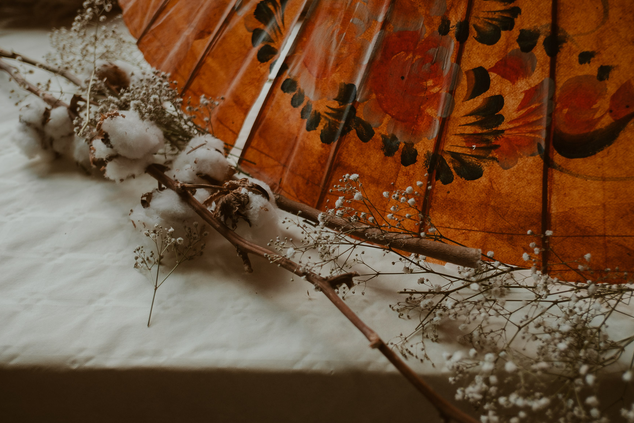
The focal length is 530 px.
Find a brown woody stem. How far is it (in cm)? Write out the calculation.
Location: (386, 237)
Opposite edges: (277, 204), (478, 263)
Apparent span = sqrt((478 - 277)^2 + (263 - 204)^2) = 209 px
True span ≈ 20.9 cm
Depth = focal length * true span / apparent span = 530 * 20.9 / 209 = 53.0 cm
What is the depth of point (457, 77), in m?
0.49
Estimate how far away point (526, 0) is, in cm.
45.5
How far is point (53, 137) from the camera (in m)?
0.68
